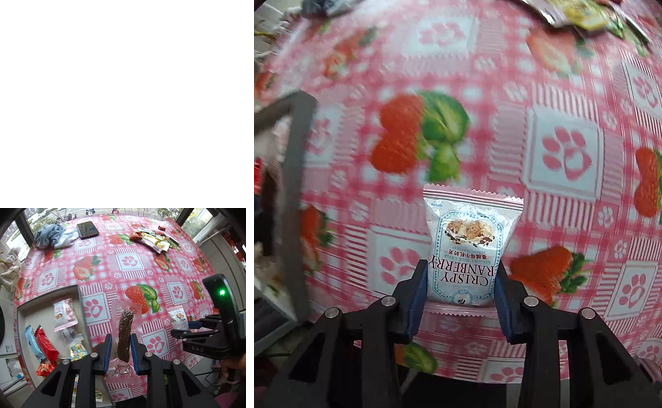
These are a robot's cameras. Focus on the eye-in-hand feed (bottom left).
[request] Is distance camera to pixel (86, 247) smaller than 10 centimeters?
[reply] no
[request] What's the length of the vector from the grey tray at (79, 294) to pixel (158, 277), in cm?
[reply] 22.7
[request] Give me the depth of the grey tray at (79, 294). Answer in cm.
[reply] 18.2
